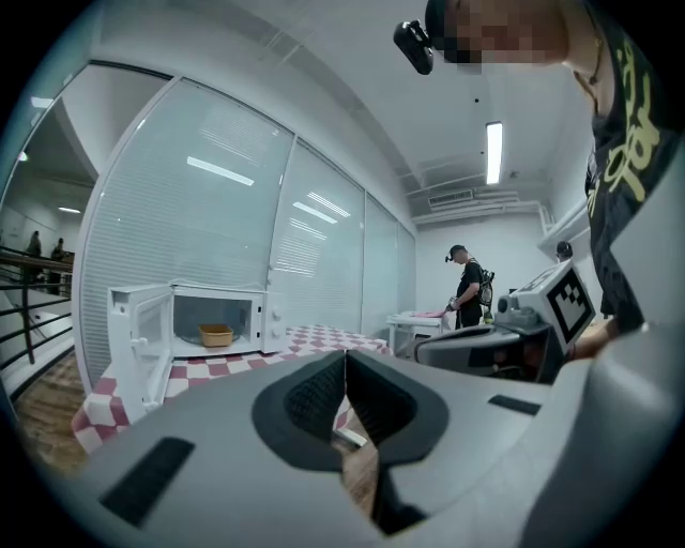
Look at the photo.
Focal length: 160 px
Input: which one is more distant the point at 309,319 or the point at 458,198
Output: point at 458,198
Input: camera to the point at 410,272 distance pls
(in cm) No need to be exact.
Output: 318
Input: How far away does the point at 277,167 sit from the point where this was shot? (in cm) No need to be exact.
Output: 103
Input: What's the distance from my viewpoint to the point at 417,256? (in cm) No need to be exact.
Output: 363
Input: How far away from the viewer does the point at 374,238 sit? (in cm) No need to be exact.
Output: 207
Input: What is the direct line distance between the point at 277,167 and the point at 374,238? (in cm) No need to be exact.
Output: 141
